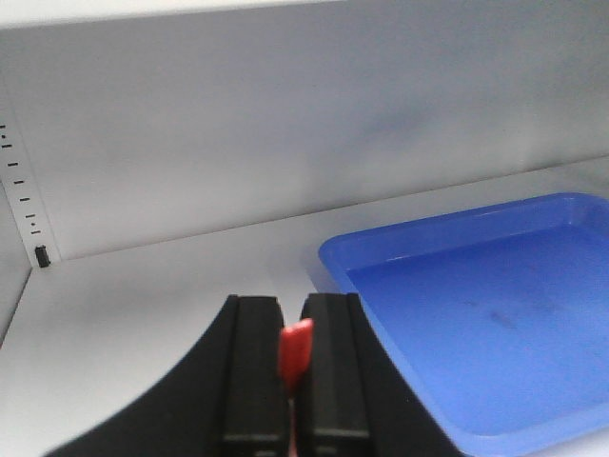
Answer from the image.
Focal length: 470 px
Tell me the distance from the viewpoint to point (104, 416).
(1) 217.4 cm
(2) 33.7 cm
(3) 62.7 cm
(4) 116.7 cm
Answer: (2)
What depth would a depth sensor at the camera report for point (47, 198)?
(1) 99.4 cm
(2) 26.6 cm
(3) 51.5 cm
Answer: (3)
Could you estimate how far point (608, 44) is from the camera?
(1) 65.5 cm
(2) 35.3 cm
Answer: (1)
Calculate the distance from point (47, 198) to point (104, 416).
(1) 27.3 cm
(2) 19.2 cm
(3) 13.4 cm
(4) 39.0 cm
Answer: (1)
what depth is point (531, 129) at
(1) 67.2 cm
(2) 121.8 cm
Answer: (1)
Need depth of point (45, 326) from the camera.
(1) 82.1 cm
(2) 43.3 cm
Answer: (2)
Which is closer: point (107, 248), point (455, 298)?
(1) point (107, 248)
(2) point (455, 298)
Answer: (2)
